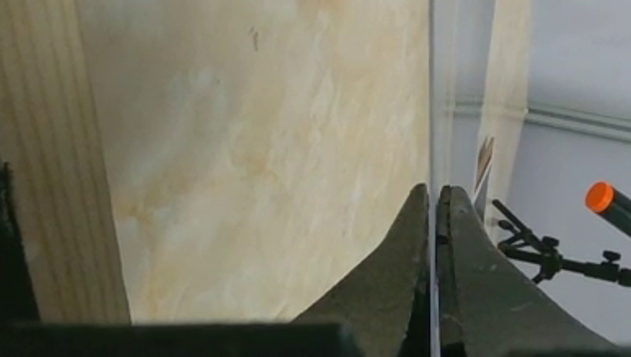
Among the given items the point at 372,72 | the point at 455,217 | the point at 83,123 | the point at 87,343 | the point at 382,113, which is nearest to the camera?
the point at 87,343

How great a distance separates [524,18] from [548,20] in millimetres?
131

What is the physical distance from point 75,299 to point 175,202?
2.27 inches

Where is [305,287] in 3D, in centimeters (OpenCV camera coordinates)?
(-0.2, 3.6, 24.5)

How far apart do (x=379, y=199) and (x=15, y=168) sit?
0.23 meters

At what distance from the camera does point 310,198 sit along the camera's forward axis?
23.0cm

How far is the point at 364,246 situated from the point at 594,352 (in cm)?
27.3

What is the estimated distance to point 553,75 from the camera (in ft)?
3.19

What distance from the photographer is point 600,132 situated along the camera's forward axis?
1053mm

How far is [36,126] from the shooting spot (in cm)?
8.4

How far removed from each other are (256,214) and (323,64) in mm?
51

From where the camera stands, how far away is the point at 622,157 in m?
1.05

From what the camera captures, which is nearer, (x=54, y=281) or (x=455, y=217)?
(x=54, y=281)

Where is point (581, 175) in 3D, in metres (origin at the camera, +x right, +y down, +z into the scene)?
(0.414, -0.003, 1.054)

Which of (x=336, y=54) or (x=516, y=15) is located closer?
(x=336, y=54)

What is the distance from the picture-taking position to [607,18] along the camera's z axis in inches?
31.65

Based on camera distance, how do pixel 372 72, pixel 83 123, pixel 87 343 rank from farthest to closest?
pixel 372 72
pixel 83 123
pixel 87 343

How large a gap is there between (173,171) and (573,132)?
1.02 meters

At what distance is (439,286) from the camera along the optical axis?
93 mm

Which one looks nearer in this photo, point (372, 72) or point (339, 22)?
point (339, 22)

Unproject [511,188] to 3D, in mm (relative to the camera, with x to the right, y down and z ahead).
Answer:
(306, 16, 1074)

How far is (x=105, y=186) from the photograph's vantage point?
9.8 cm

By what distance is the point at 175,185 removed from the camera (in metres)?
0.15
